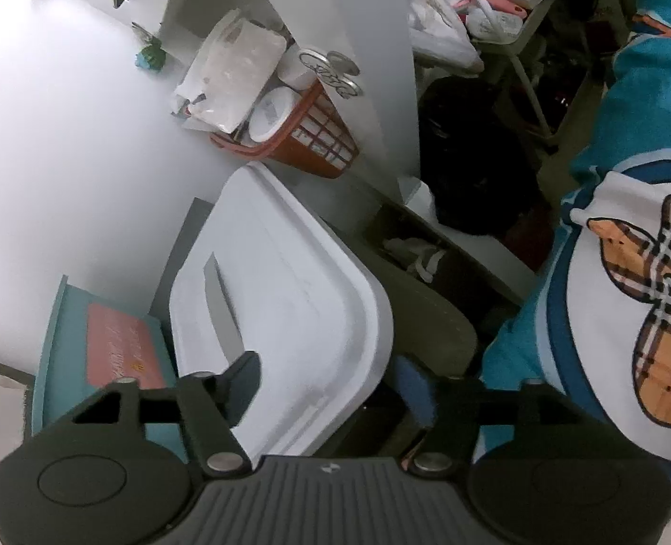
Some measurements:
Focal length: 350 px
- camera proximity the surface at (324, 40) vs the surface at (73, 99): surface at (324, 40)
- lens-to-surface at (372, 365) distance (cm): 15
- line length the surface at (587, 182) to the surface at (40, 382) (cm): 38
- which farther the surface at (587, 182) or the surface at (40, 382): surface at (40, 382)
- nearer of the surface at (206, 114) and the surface at (73, 217): surface at (206, 114)
